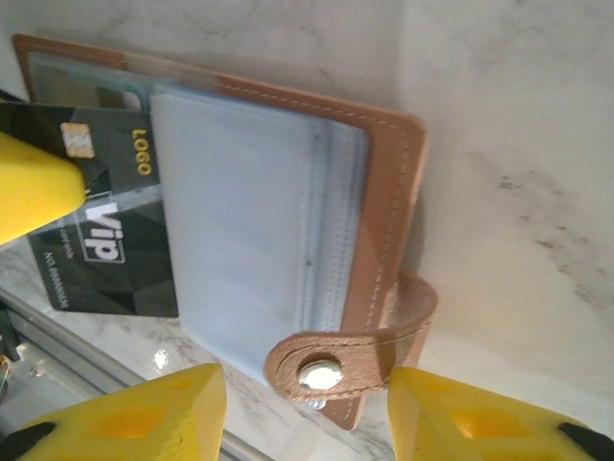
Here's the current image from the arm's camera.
1. Tell me if the spot at (21, 14) is beyond 30 cm from the camera. True or false?
False.
2. Are the camera and the spot at (375, 417) separated by more than 18 cm? True or false?
False.
3. How distant is the spot at (354, 221) from the spot at (222, 175)?
About 3.9 cm.
4. Is it more than 4.4 cm from the camera to the spot at (362, 299)? True or false?
True.
5. Depth reading at the spot at (10, 288)?
About 30.4 cm.
6. Guess how far the spot at (354, 221) is from the lens.
About 9.5 cm.
